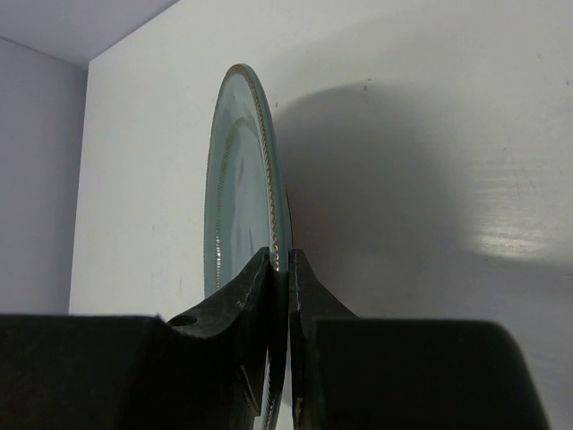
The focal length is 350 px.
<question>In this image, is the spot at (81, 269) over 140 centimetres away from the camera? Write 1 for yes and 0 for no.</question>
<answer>0</answer>
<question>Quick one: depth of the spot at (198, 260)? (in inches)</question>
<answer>Somewhere near 13.3 inches.</answer>
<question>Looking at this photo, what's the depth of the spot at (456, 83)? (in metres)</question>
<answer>Its depth is about 0.182 metres.</answer>
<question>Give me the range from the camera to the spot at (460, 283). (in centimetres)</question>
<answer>17.5 centimetres or so.</answer>
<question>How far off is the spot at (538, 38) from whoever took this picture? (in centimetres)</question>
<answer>I'd estimate 15.8 centimetres.</answer>
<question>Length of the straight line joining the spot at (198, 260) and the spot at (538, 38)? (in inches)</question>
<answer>My estimate is 11.8 inches.</answer>
